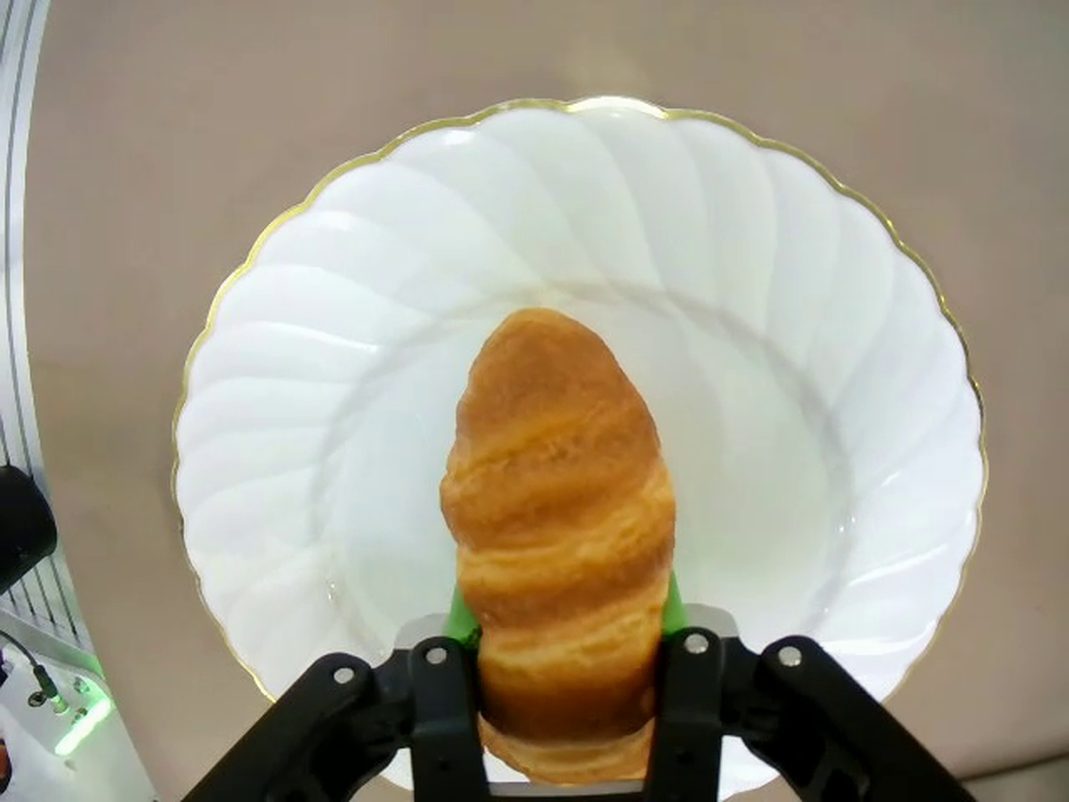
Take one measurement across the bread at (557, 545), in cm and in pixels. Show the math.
Real size: about 4.0 cm
Edge pixels: (457, 551), (674, 539)
Size in the image = sqrt((674 - 457)^2 + (551 - 539)^2) = 217 px
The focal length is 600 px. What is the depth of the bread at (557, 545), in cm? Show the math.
Distance from the camera = focal length * real size / size in the image = 600 * 4.0 / 217 = 11.1 cm
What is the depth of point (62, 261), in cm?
13.8
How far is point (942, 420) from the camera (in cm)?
12.0
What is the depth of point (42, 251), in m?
0.138
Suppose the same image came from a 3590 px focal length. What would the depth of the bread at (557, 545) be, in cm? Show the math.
Distance from the camera = focal length * real size / size in the image = 3590 * 4.0 / 217 = 66.2 cm
